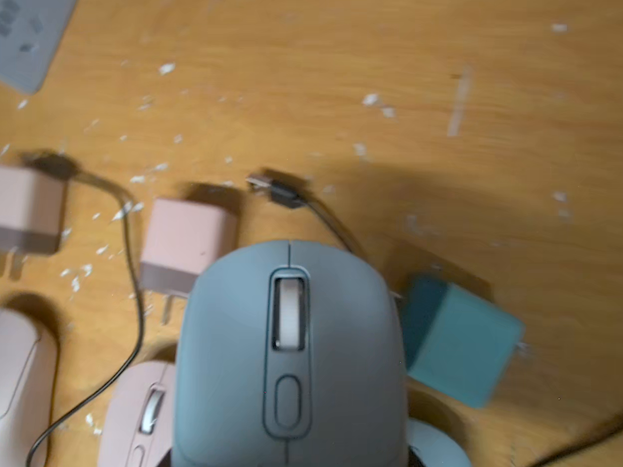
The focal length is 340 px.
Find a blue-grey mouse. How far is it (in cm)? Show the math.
Position in the image: (283, 380)
Edge pixels: (175, 407), (406, 406)
Size in pixels = sqrt((406 - 175)^2 + (407 - 406)^2) = 231 px
Real size ≈ 4.7 cm
Distance = focal length * real size / size in pixels = 340 * 4.7 / 231 = 6.9 cm
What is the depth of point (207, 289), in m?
0.08
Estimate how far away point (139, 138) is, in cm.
19.8
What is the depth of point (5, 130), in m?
0.22
